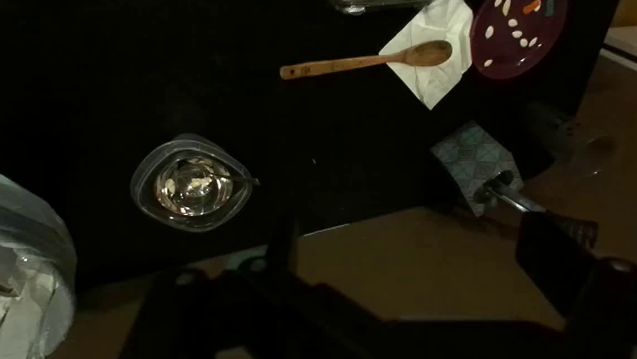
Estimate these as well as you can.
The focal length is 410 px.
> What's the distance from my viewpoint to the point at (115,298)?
813 millimetres
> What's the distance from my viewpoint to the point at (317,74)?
681 millimetres
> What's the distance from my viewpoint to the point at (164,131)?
669 millimetres
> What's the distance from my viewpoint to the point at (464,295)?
787 millimetres
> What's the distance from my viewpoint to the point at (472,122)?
831 millimetres
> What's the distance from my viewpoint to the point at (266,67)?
653 millimetres
